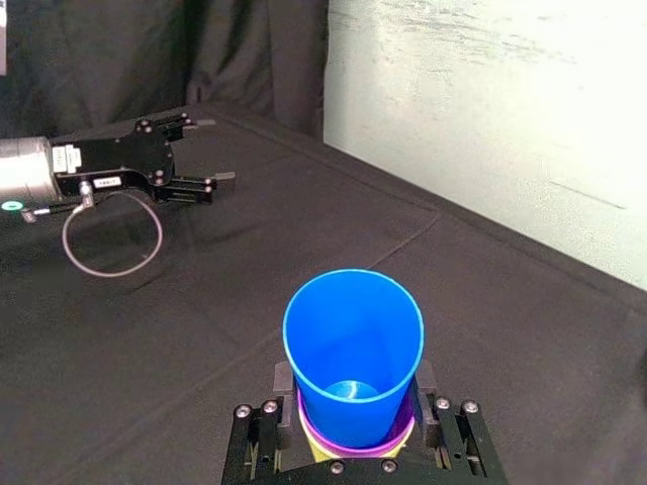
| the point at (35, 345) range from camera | 35 centimeters. |
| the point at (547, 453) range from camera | 28 centimeters. |
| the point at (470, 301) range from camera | 40 centimeters. |
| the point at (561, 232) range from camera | 71 centimeters. |
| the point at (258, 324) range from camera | 37 centimeters. |
